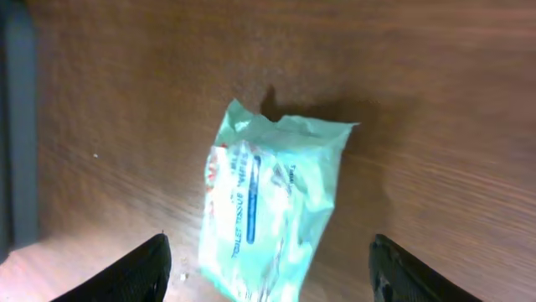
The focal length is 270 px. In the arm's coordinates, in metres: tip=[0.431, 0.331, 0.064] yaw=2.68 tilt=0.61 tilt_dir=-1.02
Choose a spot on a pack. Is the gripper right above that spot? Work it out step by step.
Pack: at (272, 205)
Spot straight below the gripper: (309, 214)
Error right in the image ≈ -0.018 m
Error up in the image ≈ 0.002 m
Image right, in the arm's axes = (cos(yaw), sin(yaw)) = (cos(2.68), sin(2.68)) = (-0.895, 0.445)
Image up, in the arm's axes = (-sin(yaw), cos(yaw)) = (-0.445, -0.895)
Move = error right · image right + error up · image up = -0.018 · (-0.895, 0.445) + 0.002 · (-0.445, -0.895) = (0.015, -0.010) m
Target = tip + move = (0.431, 0.331) + (0.015, -0.010) = (0.446, 0.321) m
Distance to move = √(0.015² + (-0.010)²) = 0.018 m
Lined up (within 0.02 m)? 0.018 < 0.02, so yes
